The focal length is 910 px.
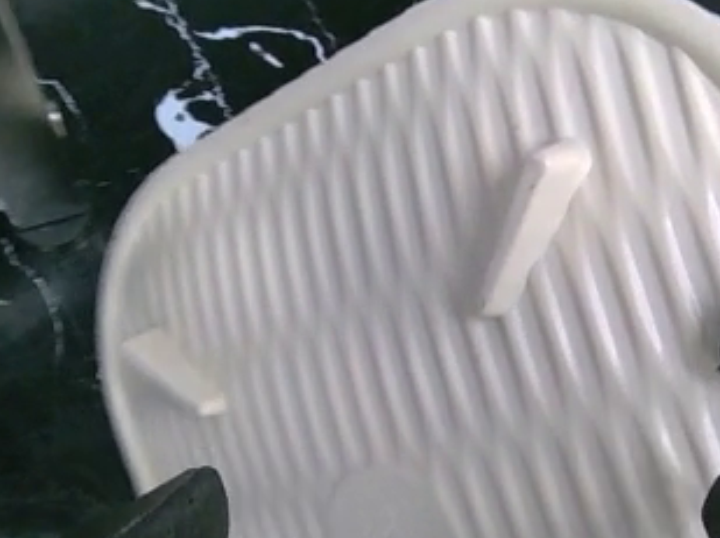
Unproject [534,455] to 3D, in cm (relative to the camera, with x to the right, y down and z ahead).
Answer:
(3.2, 3.4, 16.4)

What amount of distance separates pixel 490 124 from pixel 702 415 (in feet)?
0.213

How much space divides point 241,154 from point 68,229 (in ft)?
0.299

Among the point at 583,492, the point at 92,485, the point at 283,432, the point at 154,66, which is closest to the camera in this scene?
the point at 583,492

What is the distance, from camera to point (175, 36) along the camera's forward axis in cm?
30.4

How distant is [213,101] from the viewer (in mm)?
301

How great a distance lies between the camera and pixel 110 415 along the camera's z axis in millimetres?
273

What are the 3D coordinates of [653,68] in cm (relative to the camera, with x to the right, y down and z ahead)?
(5.1, -3.5, 15.7)

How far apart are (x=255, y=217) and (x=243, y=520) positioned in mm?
70

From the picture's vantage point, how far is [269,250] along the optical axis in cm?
20.3

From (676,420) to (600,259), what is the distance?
0.031 meters

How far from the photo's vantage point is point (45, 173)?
0.242 meters

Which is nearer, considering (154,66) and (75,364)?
(75,364)

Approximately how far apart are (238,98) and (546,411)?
17.6cm

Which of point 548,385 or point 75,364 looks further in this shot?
point 75,364

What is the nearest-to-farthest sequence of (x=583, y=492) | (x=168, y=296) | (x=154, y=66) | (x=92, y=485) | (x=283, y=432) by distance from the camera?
(x=583, y=492) → (x=283, y=432) → (x=168, y=296) → (x=92, y=485) → (x=154, y=66)

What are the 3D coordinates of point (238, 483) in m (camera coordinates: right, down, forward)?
(-0.028, 0.050, 0.214)

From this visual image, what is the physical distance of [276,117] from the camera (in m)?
0.204

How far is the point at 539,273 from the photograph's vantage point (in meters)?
0.164

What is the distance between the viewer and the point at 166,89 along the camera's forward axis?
0.300 m

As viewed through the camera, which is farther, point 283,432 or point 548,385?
point 283,432

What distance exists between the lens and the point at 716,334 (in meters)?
0.148

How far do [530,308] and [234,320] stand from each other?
7.5cm
